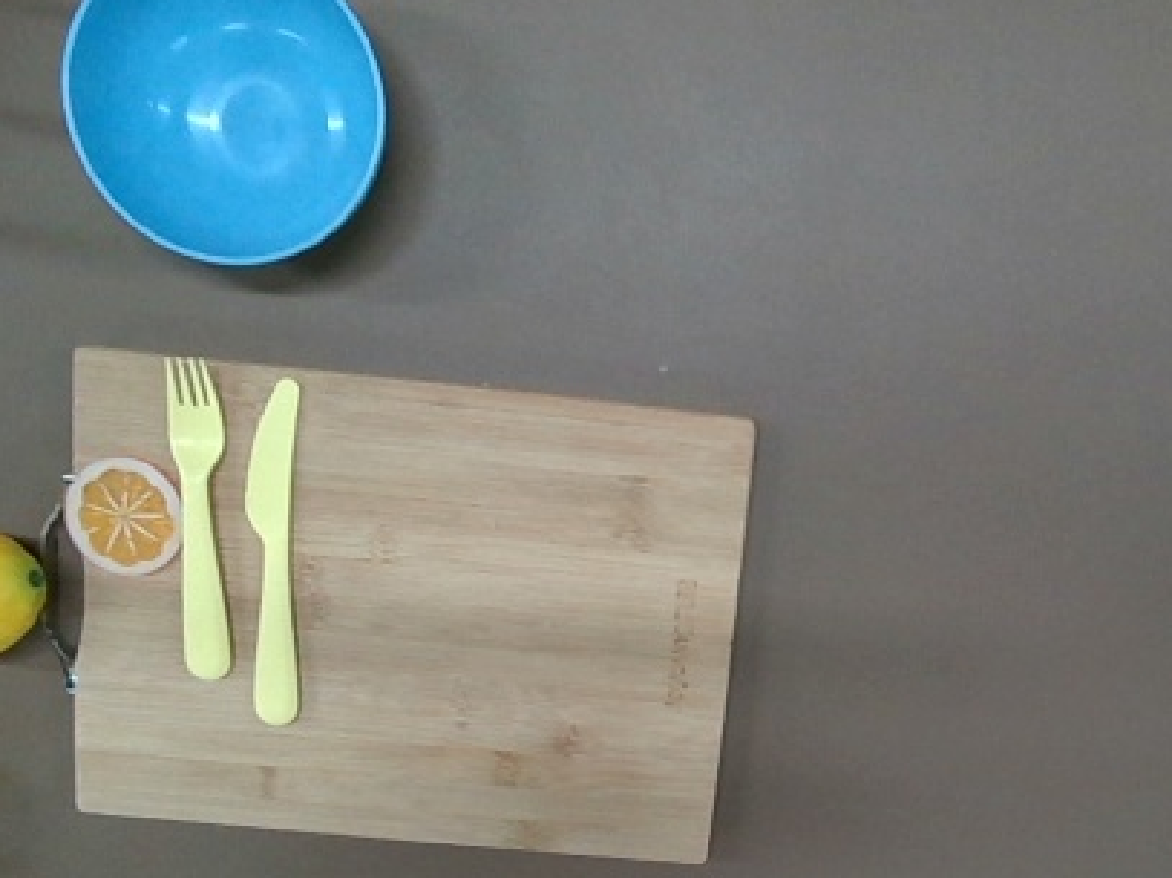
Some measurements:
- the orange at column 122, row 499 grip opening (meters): 0.054
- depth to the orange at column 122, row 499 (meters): 0.539
